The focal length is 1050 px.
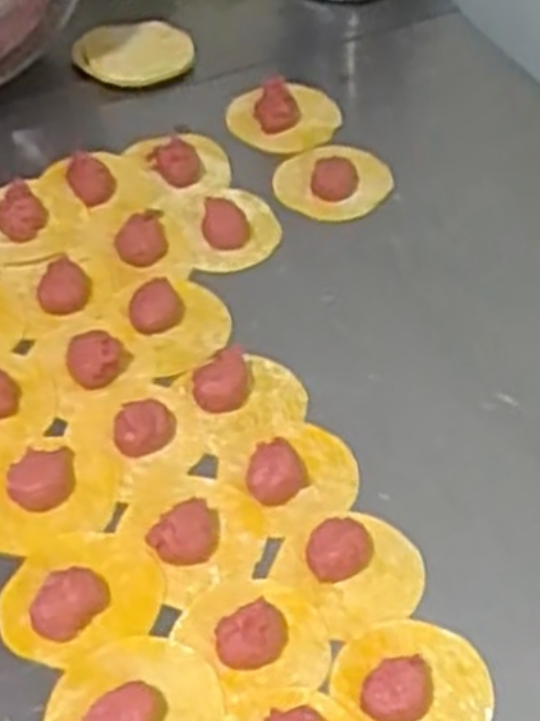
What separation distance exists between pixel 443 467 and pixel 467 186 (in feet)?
0.807

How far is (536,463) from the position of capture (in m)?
0.621

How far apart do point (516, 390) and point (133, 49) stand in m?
0.420

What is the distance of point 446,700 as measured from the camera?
1.678 ft

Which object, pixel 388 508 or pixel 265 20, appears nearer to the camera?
pixel 388 508

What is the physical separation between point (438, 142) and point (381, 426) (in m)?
0.270

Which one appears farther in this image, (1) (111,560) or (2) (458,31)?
(2) (458,31)

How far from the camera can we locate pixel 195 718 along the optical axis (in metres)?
0.511

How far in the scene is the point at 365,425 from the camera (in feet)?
2.105

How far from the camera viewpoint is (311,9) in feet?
3.026

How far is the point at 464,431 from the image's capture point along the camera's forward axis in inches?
25.28

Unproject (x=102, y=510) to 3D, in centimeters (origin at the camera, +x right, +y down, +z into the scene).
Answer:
(-9.6, 8.7, 60.7)

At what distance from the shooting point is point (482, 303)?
0.699 metres

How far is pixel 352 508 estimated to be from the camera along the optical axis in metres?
0.592

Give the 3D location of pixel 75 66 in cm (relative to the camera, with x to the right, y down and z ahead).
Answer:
(-15.2, -22.7, 88.2)

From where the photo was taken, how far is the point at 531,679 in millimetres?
531

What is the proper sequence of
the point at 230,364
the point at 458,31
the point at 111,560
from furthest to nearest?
the point at 458,31, the point at 230,364, the point at 111,560

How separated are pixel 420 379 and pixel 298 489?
12.0 cm

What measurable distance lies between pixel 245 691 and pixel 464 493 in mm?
180

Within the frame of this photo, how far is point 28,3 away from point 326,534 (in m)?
0.536

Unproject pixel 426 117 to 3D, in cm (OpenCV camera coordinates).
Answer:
(12.3, -18.5, 84.5)

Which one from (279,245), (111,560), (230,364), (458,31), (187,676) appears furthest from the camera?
(458,31)

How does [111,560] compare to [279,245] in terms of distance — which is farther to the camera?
[279,245]
